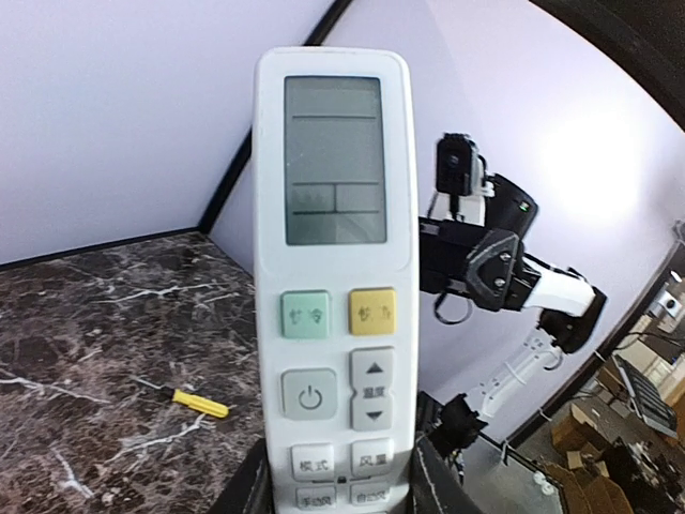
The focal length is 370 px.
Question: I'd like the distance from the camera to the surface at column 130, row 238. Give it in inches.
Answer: 28.3 inches

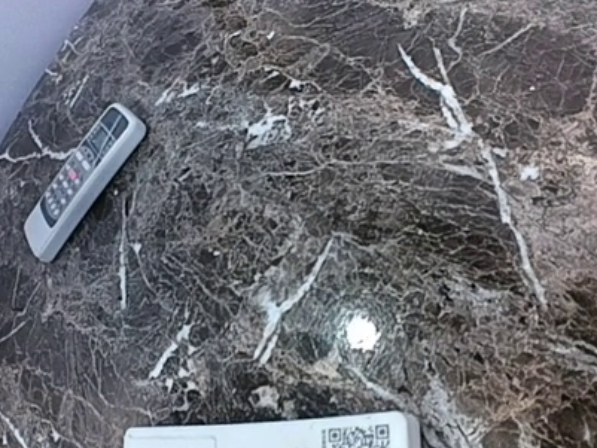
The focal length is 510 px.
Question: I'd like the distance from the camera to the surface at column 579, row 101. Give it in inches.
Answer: 8.4 inches

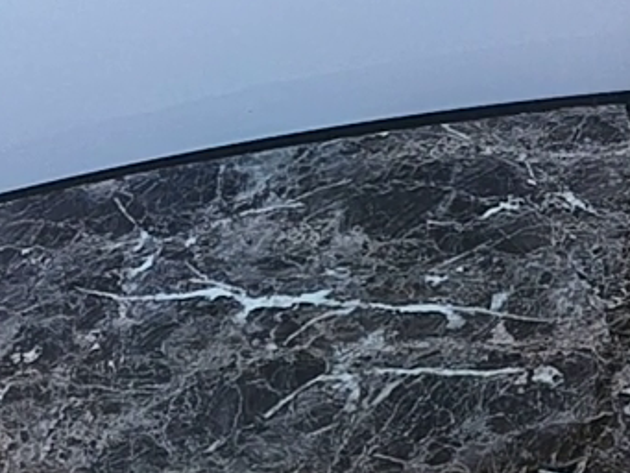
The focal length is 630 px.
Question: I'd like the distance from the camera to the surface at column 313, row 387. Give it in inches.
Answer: 14.0 inches

